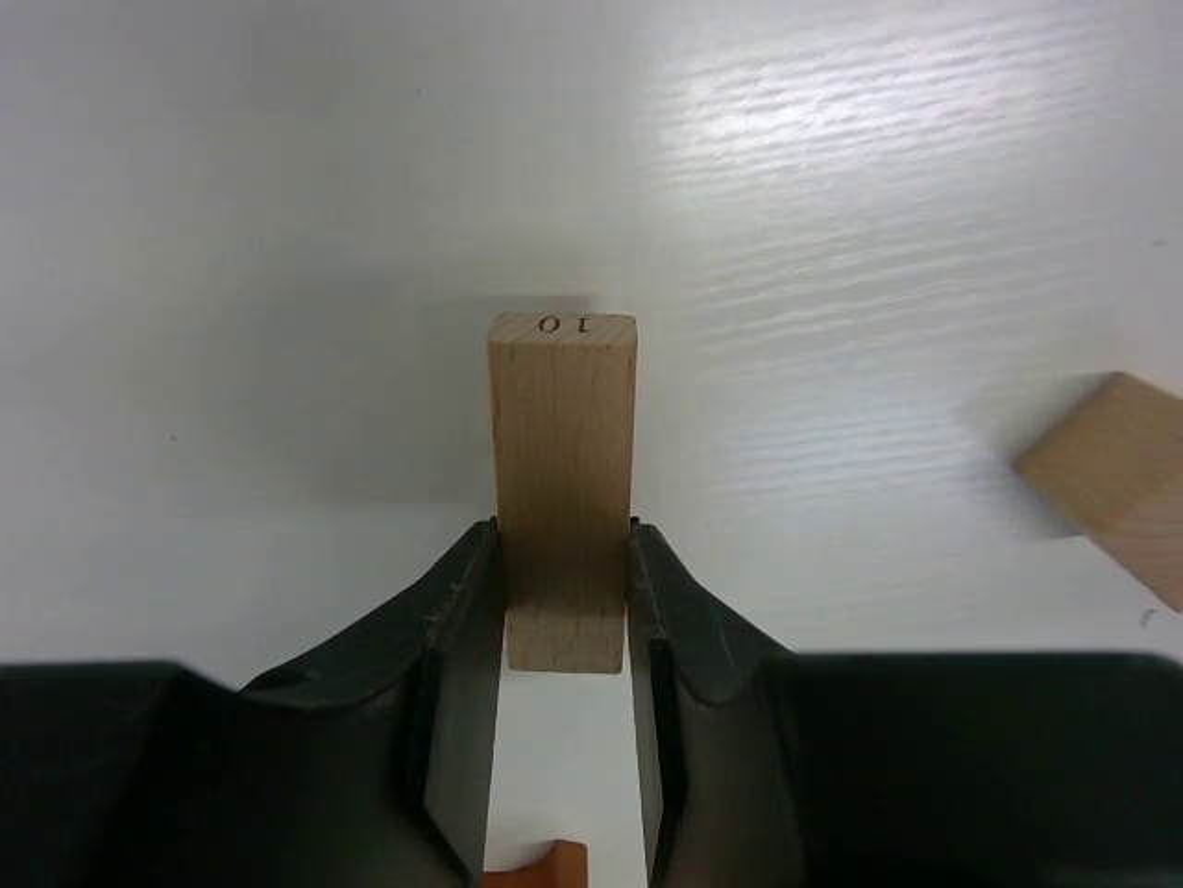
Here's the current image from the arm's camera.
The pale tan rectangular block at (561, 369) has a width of 2.4 cm.
